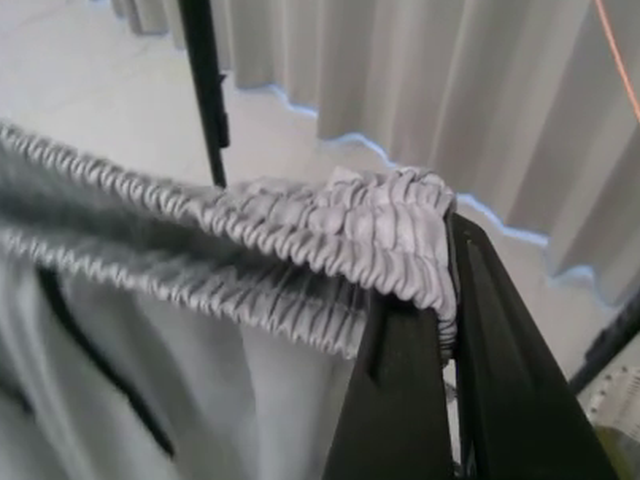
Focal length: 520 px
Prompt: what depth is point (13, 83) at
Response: 182.0 centimeters

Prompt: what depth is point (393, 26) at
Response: 134.6 centimeters

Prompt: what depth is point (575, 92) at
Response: 107.4 centimeters

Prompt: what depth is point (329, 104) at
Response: 159.6 centimeters

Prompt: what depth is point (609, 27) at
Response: 92.1 centimeters

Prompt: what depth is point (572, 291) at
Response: 130.7 centimeters

